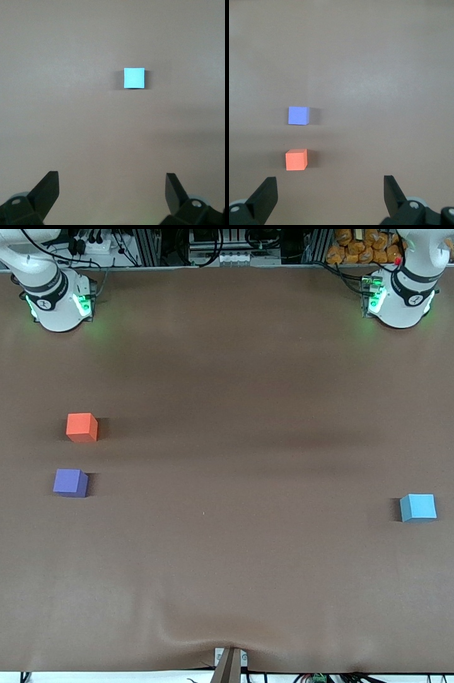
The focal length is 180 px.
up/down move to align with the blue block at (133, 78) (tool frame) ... up 14 cm
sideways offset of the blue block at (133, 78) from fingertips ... right 4 cm
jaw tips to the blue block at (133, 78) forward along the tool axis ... 39 cm
